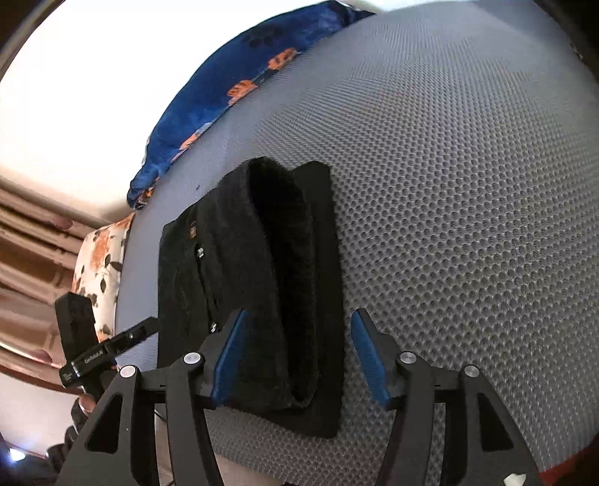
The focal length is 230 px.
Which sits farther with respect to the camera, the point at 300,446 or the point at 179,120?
the point at 179,120

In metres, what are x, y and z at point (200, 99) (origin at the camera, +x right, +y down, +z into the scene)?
(-0.195, -0.311, 0.357)

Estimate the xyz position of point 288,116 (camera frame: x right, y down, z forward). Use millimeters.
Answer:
(-11, -174, 254)

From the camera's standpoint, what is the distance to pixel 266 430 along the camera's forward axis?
145mm

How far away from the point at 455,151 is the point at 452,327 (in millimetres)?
113

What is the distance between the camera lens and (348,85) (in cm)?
20.4

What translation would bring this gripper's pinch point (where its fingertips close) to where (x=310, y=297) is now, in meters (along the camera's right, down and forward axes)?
(0.007, -0.010, 0.015)

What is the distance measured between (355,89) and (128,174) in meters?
0.81

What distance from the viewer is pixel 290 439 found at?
13.1 cm

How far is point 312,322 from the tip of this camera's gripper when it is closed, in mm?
13

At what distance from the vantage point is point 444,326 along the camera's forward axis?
0.334ft

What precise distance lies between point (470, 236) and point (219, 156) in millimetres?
363

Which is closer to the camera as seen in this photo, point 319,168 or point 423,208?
point 423,208

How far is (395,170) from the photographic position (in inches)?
5.74

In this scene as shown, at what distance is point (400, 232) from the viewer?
0.435 ft

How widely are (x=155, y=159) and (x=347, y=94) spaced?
506 millimetres

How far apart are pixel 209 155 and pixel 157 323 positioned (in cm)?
29.9

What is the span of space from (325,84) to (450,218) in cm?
23.0

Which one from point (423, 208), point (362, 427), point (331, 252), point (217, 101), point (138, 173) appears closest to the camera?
point (362, 427)

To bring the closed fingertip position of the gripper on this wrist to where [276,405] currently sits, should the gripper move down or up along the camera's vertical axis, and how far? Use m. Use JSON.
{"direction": "down", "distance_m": 0.065}

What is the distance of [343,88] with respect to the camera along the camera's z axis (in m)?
0.21

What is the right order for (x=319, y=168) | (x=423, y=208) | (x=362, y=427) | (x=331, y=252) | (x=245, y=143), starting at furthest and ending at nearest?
(x=245, y=143), (x=319, y=168), (x=331, y=252), (x=423, y=208), (x=362, y=427)

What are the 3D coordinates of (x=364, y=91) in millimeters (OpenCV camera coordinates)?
(68, -167, 187)

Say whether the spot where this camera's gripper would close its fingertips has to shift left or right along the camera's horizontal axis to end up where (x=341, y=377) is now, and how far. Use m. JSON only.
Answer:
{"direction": "right", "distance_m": 0.025}

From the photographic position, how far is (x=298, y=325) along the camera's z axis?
142 millimetres

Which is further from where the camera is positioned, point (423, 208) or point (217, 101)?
point (217, 101)

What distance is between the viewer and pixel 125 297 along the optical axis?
0.55 metres
